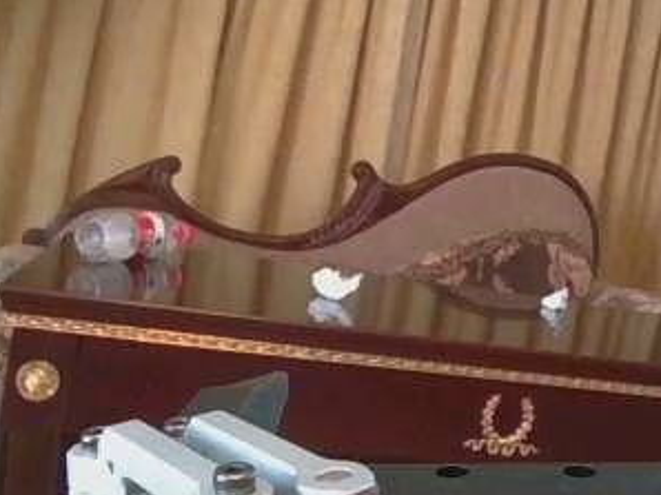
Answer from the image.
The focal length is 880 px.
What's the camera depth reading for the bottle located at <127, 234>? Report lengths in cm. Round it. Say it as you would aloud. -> One hundred twenty centimetres.
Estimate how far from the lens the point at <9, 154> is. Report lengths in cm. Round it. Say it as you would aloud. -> Three hundred one centimetres.
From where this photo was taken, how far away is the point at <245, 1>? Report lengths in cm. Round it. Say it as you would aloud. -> Three hundred six centimetres.
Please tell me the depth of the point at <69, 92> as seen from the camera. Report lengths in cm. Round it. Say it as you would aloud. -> Two hundred ninety-nine centimetres.
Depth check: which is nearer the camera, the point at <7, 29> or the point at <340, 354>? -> The point at <340, 354>.
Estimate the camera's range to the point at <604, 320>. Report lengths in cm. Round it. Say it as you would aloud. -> One hundred thirty-three centimetres.
